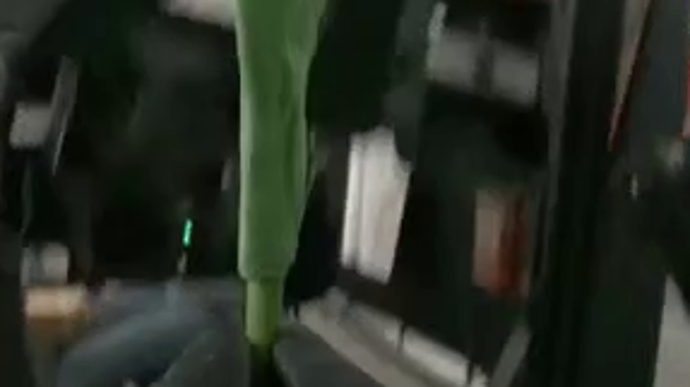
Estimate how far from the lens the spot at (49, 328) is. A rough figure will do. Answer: 145 cm.
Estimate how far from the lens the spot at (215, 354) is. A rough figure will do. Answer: 9 cm.
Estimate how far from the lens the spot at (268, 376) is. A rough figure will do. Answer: 9 cm.
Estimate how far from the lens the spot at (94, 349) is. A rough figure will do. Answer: 197 cm.
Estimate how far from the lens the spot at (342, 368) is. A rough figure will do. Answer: 9 cm.
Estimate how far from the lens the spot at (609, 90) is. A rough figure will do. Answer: 55 cm.
